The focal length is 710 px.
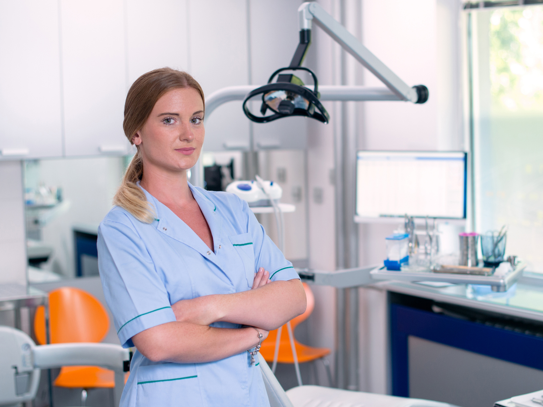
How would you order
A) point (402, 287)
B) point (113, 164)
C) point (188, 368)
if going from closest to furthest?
point (188, 368) < point (402, 287) < point (113, 164)

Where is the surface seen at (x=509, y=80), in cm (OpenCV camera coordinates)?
(116, -60, 342)

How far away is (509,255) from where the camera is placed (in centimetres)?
290

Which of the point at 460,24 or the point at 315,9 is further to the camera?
the point at 460,24

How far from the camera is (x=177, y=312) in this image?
1522mm

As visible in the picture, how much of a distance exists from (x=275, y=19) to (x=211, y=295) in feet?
8.74

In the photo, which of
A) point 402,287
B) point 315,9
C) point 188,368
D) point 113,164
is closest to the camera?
point 188,368

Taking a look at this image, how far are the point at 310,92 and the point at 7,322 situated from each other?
2384 mm

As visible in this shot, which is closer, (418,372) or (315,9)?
(315,9)

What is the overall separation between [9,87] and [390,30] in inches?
76.1

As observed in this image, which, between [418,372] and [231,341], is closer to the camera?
[231,341]

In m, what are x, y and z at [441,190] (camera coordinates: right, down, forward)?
(0.79, -0.06, 3.27)

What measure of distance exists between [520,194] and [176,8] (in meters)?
1.98

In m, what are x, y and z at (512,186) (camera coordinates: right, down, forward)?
(1.18, -0.08, 3.43)

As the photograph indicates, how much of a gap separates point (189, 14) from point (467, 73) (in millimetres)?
1474

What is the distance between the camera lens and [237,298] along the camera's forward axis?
1589 millimetres

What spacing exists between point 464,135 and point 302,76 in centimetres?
99

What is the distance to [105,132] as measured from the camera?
360 centimetres

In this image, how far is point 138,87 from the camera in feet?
5.25

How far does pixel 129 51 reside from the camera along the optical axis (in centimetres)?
363

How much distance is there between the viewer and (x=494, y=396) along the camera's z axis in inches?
119

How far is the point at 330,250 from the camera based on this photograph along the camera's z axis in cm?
420

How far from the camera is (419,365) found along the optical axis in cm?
345
